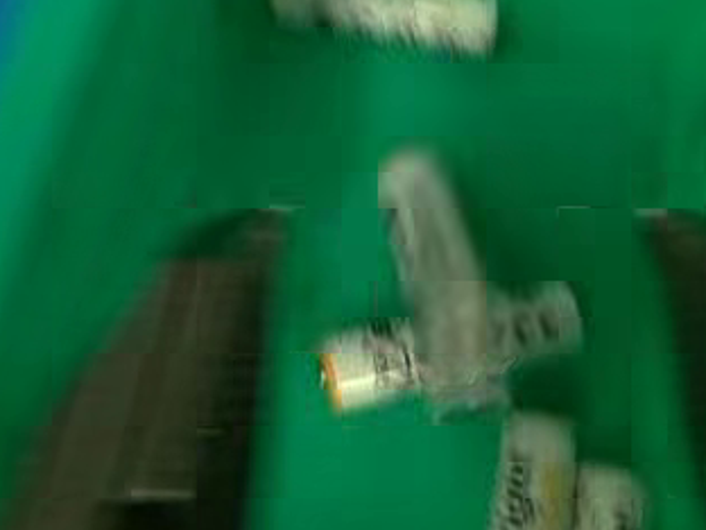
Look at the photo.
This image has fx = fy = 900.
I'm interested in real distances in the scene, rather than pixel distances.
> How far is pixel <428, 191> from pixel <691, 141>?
5.8 centimeters
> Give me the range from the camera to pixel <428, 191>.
19.0 centimeters
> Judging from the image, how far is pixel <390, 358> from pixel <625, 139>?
7.9 centimeters
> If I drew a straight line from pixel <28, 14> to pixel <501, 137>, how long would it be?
11.8 centimeters
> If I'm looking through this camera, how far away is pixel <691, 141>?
19.2 centimeters
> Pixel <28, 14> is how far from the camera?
11.8 centimeters
